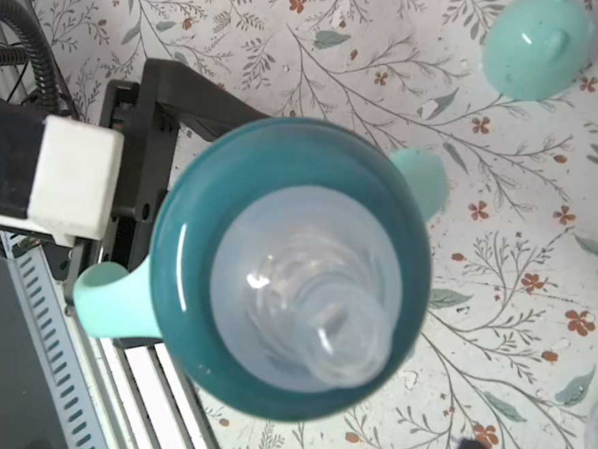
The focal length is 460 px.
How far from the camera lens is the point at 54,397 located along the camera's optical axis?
16.68 inches

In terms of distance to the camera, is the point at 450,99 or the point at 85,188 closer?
the point at 85,188

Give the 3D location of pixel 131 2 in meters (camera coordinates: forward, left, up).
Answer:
(0.476, 0.183, 0.225)

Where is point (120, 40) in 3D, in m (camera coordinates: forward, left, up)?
(0.472, 0.194, 0.185)

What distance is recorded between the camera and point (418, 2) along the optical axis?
39.5 centimetres

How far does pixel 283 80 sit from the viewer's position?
415 mm

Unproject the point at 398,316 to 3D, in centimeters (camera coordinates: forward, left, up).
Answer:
(9.8, -2.0, -1.7)

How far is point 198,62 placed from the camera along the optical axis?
44.3 centimetres

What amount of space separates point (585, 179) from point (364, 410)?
221mm

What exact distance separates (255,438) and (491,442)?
0.565 feet

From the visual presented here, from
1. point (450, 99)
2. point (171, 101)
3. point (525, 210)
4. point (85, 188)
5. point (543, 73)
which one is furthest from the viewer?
point (450, 99)

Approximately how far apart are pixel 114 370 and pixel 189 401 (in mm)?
81

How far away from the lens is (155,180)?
0.206 meters

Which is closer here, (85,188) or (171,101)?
(85,188)

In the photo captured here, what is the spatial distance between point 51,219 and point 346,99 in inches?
12.12

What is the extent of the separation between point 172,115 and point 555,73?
26.5 centimetres

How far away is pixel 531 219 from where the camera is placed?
0.349m

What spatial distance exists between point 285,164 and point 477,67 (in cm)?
33.0

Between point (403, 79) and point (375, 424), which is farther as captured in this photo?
point (403, 79)

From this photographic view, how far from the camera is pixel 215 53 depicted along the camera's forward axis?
1.440 feet

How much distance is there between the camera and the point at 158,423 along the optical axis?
15.53 inches

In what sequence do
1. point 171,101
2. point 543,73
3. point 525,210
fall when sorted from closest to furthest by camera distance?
point 171,101 → point 543,73 → point 525,210

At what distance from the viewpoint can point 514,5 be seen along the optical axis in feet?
1.090
